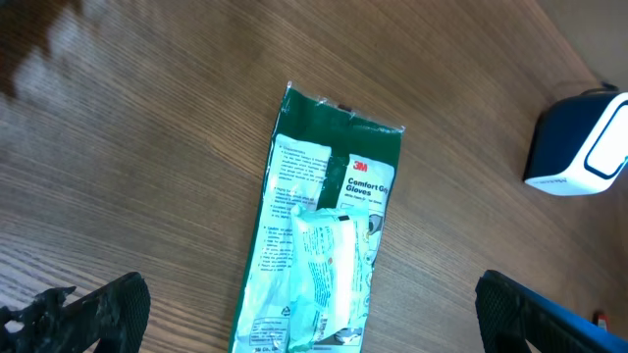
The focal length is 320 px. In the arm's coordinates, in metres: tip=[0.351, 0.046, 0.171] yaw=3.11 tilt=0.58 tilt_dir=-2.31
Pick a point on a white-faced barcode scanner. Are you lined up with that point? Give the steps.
White-faced barcode scanner: pixel (579, 150)
Going straight down, the gripper lands at: (224, 212)
Error right in the picture ≈ 0.378 m
Error up in the picture ≈ 0.062 m
Picture right, in the arm's axes = (cos(yaw), sin(yaw)) = (cos(3.11), sin(3.11)) = (-1.000, 0.032)
Picture up, in the arm's axes = (-sin(yaw), cos(yaw)) = (-0.032, -1.000)
Move = error right × picture right + error up × picture up = 0.378 × (-1.000, 0.032) + 0.062 × (-0.032, -1.000) = (-0.380, -0.050) m
Target = tip + move = (0.351, 0.046) + (-0.380, -0.050) = (-0.029, -0.004) m
Distance to move = √((-0.380)² + (-0.050)²) = 0.383 m
Lined up (within 0.02 m)? 0.383 ≥ 0.02, so no
